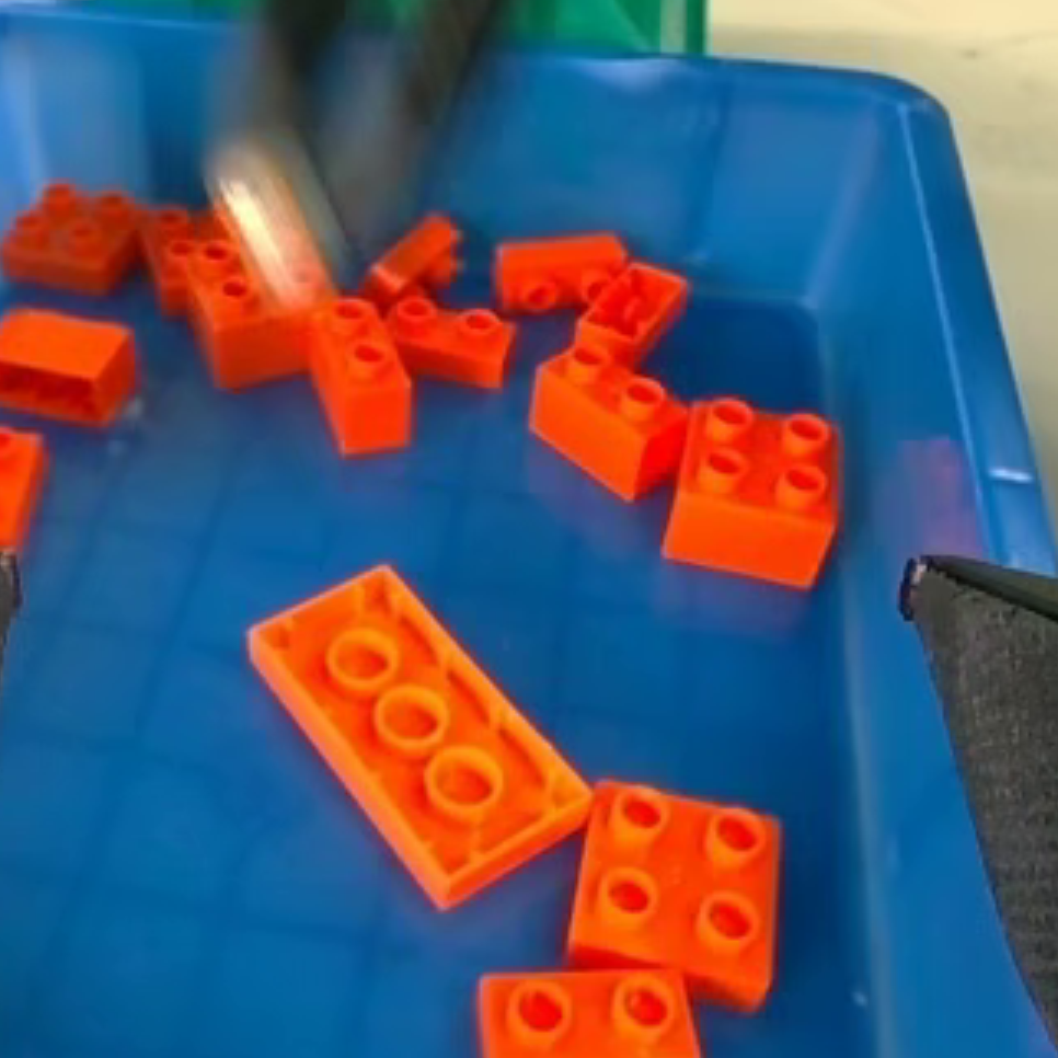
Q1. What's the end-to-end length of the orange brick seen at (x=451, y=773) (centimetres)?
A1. 6.0 cm

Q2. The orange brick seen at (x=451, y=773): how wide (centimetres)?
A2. 3.0 cm

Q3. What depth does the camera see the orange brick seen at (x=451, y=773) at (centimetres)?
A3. 21.8 cm

